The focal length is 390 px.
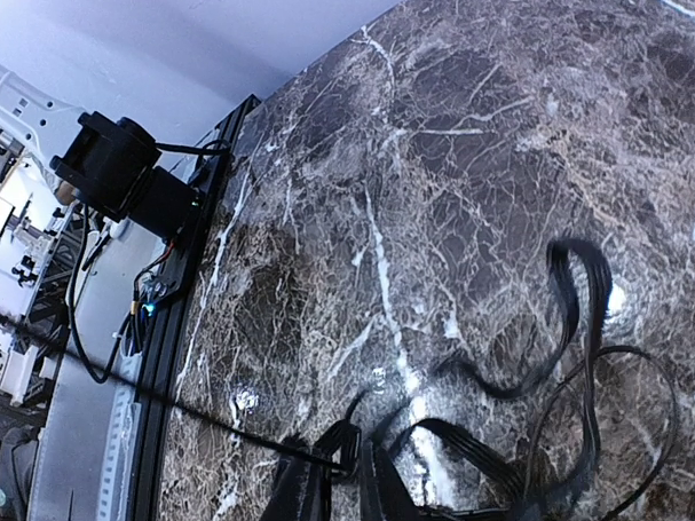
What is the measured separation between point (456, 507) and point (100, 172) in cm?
34.8

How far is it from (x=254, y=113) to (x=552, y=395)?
1.455 feet

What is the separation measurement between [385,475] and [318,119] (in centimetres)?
29.7

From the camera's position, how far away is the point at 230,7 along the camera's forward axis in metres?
0.39

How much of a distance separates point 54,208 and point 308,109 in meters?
3.67

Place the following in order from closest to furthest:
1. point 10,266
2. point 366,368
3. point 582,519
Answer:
point 582,519 < point 366,368 < point 10,266

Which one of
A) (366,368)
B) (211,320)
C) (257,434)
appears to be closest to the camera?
(366,368)

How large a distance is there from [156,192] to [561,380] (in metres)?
0.36

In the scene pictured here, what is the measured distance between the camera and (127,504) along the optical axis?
0.775ft

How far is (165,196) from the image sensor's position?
0.35m

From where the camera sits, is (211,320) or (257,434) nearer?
(257,434)

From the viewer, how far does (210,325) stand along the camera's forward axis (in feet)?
0.90

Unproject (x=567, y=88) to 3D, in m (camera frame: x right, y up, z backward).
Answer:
(0.112, 0.087, -0.165)

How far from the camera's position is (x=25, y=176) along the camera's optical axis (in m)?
2.55

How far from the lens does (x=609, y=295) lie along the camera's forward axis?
11.5 centimetres

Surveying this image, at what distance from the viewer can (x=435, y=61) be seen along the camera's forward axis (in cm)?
25.3

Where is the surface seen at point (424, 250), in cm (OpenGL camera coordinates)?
(3.6, 0.5, -18.0)

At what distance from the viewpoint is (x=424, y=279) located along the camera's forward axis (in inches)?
6.77

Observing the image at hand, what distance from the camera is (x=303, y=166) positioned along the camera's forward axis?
11.59 inches

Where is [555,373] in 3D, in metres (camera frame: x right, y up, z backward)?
(0.070, -0.038, -0.116)

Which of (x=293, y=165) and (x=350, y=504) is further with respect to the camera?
(x=293, y=165)

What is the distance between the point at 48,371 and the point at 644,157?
0.90 meters

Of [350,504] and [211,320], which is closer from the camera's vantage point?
[350,504]
